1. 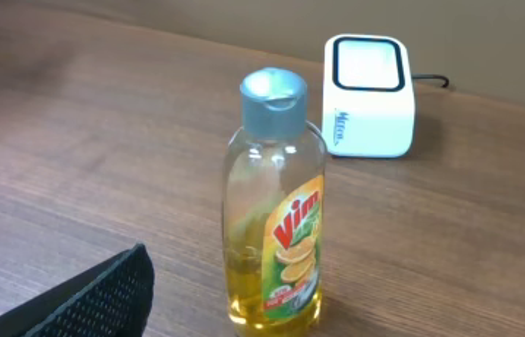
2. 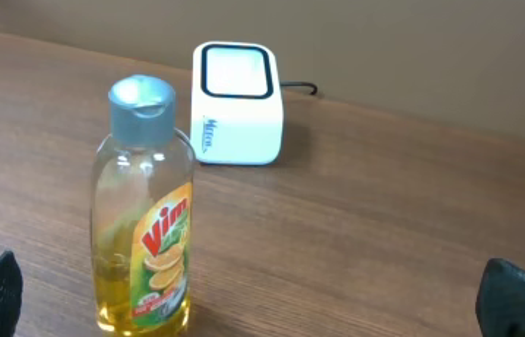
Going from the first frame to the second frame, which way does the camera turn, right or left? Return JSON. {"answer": "right"}
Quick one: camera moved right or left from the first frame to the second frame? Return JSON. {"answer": "right"}
